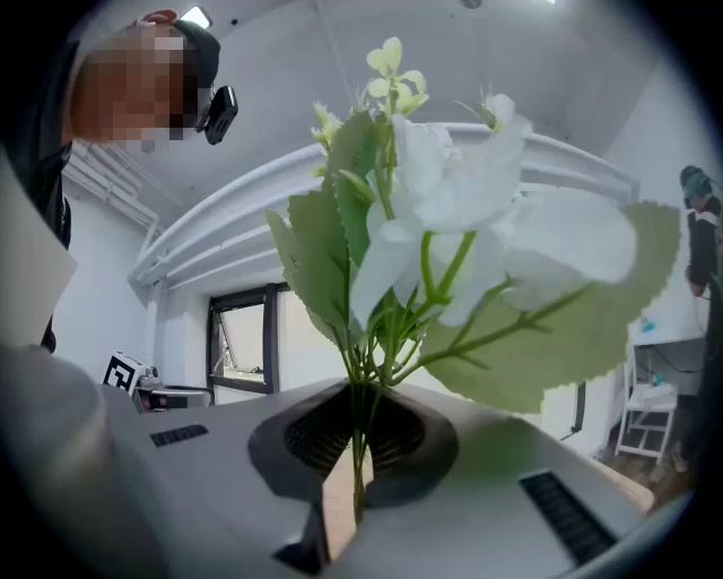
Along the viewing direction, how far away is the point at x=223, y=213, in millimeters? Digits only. 755
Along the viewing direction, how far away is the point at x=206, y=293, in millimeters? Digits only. 1357
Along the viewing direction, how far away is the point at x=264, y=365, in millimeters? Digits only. 1169
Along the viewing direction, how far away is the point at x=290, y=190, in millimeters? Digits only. 726
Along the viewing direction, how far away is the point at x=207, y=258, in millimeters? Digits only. 1153
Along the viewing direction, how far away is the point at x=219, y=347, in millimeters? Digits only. 1435
